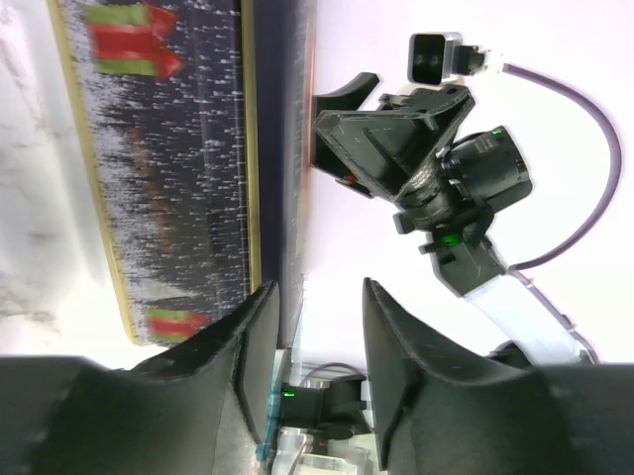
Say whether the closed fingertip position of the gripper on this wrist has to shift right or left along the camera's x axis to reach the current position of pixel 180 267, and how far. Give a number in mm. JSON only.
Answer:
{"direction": "left", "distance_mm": 52}

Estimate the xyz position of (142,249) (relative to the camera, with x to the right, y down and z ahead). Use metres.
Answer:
(-0.067, 0.004, 0.144)

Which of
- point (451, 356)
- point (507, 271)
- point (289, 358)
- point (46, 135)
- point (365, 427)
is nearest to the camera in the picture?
point (451, 356)

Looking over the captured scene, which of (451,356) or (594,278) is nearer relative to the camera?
(451,356)

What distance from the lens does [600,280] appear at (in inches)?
30.16

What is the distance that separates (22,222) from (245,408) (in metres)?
0.09

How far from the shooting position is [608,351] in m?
0.85

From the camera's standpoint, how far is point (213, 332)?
9.2 centimetres

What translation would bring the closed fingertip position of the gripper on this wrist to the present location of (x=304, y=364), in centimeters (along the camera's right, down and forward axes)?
(-4.5, 30.8, 85.4)

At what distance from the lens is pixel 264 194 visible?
13.4 centimetres

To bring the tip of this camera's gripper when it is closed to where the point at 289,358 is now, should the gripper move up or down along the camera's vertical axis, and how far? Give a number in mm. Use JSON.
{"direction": "down", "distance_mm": 207}

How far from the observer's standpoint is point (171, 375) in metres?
0.06

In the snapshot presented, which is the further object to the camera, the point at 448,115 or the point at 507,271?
the point at 507,271

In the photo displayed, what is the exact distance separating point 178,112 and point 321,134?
13.5 cm

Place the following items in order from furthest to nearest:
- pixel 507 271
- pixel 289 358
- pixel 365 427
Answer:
1. pixel 289 358
2. pixel 365 427
3. pixel 507 271

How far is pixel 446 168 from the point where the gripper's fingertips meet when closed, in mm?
243

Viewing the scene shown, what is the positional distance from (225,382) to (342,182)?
275 millimetres

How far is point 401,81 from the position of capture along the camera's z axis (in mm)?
654

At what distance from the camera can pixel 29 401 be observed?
0.03 meters

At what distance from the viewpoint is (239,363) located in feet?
0.26

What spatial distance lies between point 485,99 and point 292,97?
2.073 ft

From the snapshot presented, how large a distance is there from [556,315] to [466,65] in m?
0.31

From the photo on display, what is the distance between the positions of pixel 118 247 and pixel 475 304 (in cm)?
39.5

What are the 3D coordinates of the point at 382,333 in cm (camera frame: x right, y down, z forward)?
(1.5, 2.3, 9.5)

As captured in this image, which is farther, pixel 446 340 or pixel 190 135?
pixel 190 135

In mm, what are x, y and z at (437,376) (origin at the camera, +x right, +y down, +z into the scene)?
(17, 21, 58)

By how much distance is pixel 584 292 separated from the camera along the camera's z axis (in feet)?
2.57
